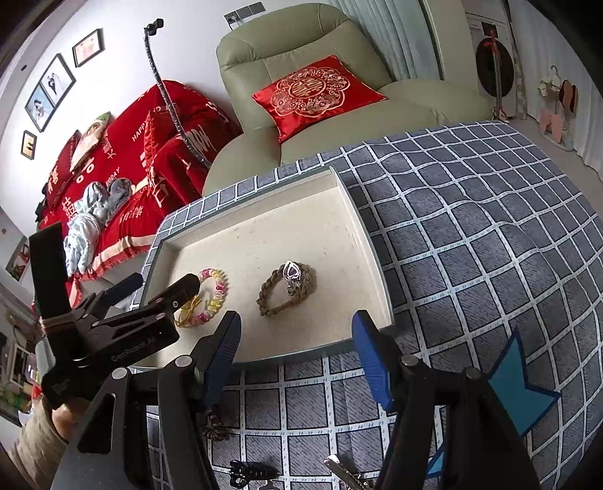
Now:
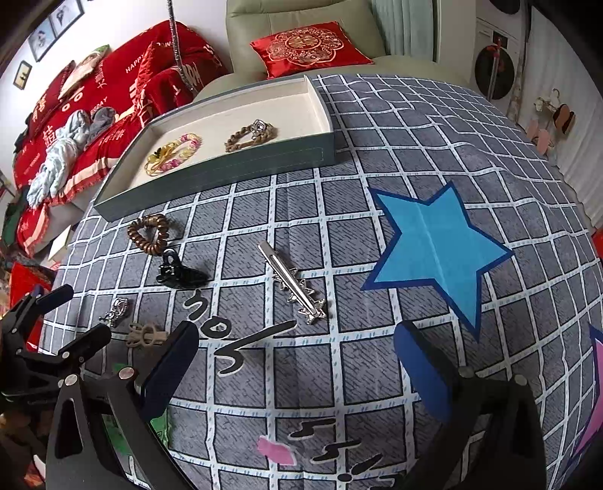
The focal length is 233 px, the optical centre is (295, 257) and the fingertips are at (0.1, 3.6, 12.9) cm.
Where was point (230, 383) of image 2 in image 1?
out of view
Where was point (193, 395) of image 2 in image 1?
out of view
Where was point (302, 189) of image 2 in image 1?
[360, 382]
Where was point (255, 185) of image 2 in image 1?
[306, 373]
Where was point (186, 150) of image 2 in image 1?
[213, 299]
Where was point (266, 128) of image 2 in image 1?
[302, 276]
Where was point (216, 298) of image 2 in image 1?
[288, 489]
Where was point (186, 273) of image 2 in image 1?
[255, 468]
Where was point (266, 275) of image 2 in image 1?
[332, 477]
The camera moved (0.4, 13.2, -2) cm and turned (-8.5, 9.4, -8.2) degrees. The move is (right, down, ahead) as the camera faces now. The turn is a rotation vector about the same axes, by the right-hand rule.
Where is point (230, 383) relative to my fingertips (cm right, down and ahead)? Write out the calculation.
In image 1: out of view, so can't triangulate
Estimated depth ~ 12.2 cm
Right of the camera ~ -3.9 cm
Down from the camera ~ 7.6 cm
From the fingertips = (right, down, depth) - fingertips = (-3.9, 7.6, 12.2) - (0.1, 3.6, 12.9) = (-4.0, 4.0, -0.7) cm
Would the fingertips close on that exact spot? no
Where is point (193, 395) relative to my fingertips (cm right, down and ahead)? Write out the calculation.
In image 1: out of view, so can't triangulate
Estimated depth ~ 12.0 cm
Right of the camera ~ -6.5 cm
Down from the camera ~ 8.9 cm
From the fingertips = (right, down, depth) - fingertips = (-6.5, 8.9, 12.0) - (0.1, 3.6, 12.9) = (-6.6, 5.3, -0.9) cm
Would the fingertips close on that exact spot? no
